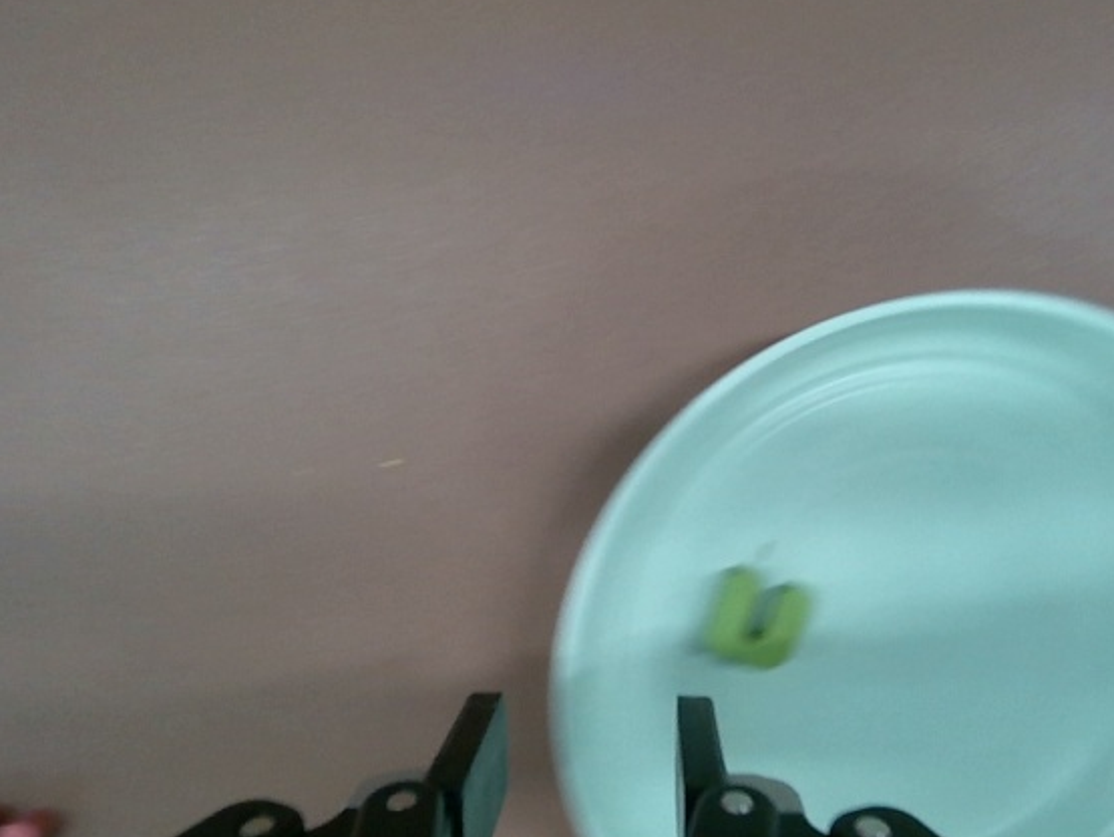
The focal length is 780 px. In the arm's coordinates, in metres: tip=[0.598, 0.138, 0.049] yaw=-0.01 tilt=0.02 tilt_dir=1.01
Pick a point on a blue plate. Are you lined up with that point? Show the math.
Blue plate: at (1022, 501)
Where the gripper would land: (599, 682)
Gap right in the image ≈ 0.115 m
Gap up in the image ≈ 0.042 m
Image right, in the arm's axes = (cos(yaw), sin(yaw)) = (cos(-0.01), sin(-0.01)) = (1.000, -0.010)
Image up, in the arm's axes = (-sin(yaw), cos(yaw)) = (0.010, 1.000)
Move = gap right · image right + gap up · image up = 0.115 · (1.000, -0.010) + 0.042 · (0.010, 1.000) = (0.115, 0.041) m
Target = tip + move = (0.598, 0.138) + (0.115, 0.041) = (0.713, 0.179) m
Length of the move = √(0.115² + 0.041²) = 0.122 m
Lined up (within 0.02 m)? 0.122 ≥ 0.02, so no
